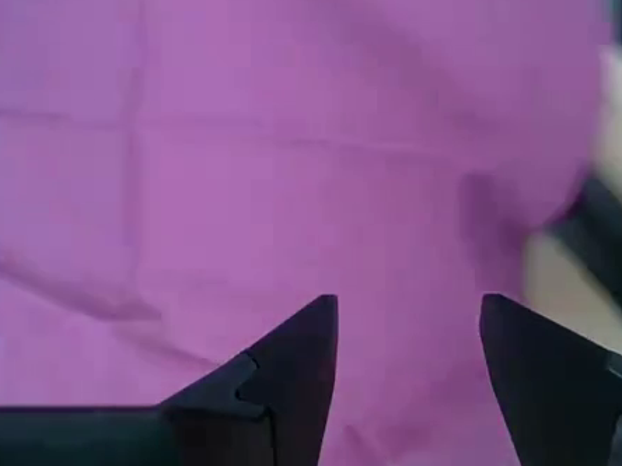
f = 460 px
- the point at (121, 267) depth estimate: 255 mm
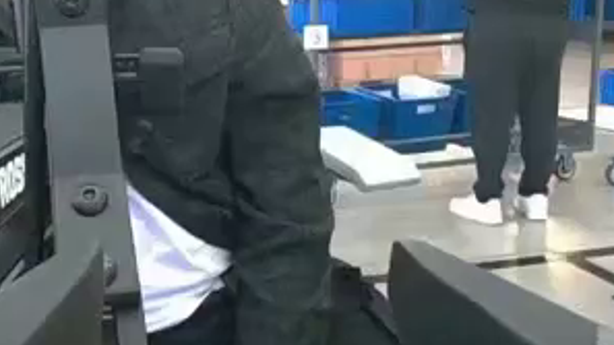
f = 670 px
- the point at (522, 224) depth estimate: 3010 mm
